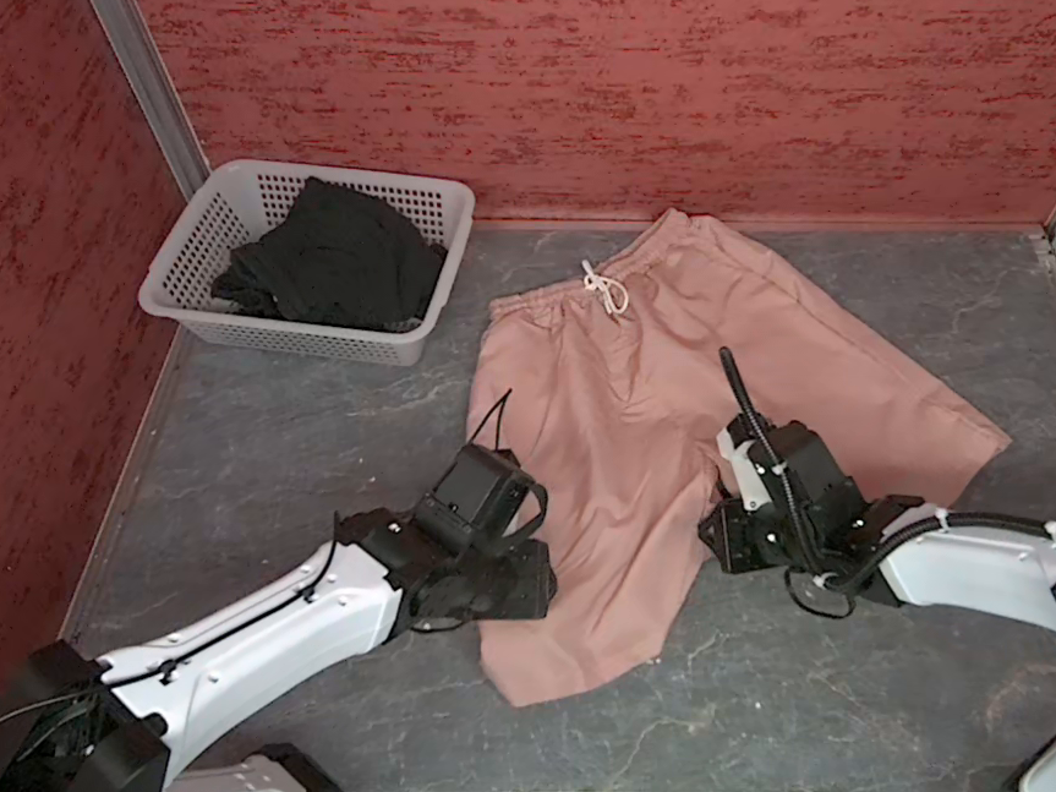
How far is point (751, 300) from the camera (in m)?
1.15
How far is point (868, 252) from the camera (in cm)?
121.5
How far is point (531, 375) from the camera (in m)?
1.06
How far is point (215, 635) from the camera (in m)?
0.49
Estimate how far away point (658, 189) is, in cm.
122.5
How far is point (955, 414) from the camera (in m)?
1.03
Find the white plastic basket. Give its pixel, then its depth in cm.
(185, 277), 108.1 cm
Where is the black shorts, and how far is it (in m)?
(312, 263), 1.080 m
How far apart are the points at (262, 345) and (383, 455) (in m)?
0.21
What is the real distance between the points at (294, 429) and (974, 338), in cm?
84.2
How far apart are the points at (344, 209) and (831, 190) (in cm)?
65.5
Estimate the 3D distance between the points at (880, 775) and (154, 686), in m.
0.64
